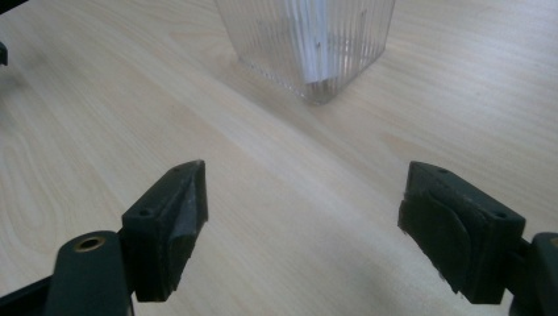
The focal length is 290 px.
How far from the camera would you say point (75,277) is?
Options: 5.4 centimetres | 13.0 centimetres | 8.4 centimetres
5.4 centimetres

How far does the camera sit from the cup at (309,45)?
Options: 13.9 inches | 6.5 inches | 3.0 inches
6.5 inches

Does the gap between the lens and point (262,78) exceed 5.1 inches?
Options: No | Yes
Yes

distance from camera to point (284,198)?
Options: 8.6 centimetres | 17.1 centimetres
17.1 centimetres

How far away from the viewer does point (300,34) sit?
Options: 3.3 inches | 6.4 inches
6.4 inches

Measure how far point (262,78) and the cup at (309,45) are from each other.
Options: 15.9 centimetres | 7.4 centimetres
7.4 centimetres

